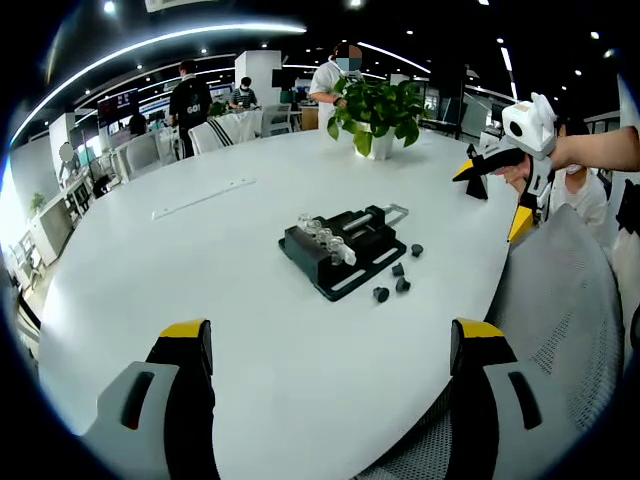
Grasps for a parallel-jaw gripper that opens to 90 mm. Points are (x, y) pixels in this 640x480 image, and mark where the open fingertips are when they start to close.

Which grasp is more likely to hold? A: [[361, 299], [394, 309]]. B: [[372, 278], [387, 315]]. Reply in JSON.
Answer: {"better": "B", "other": "slips"}

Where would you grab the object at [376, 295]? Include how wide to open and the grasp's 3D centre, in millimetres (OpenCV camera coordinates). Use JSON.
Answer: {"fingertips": [[364, 290], [397, 299]], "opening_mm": 41, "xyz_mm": [64, 75, 240]}

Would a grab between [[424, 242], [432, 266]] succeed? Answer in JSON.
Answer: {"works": false, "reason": "misses"}

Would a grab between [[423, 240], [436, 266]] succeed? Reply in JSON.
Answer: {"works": false, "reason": "misses"}

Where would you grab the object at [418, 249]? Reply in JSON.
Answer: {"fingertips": [[404, 244], [426, 261]]}

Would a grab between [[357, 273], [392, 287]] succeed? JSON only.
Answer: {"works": false, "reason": "misses"}

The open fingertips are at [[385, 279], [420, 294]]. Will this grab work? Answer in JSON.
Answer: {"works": true}

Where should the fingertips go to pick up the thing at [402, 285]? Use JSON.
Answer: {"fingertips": [[386, 280], [418, 295]]}

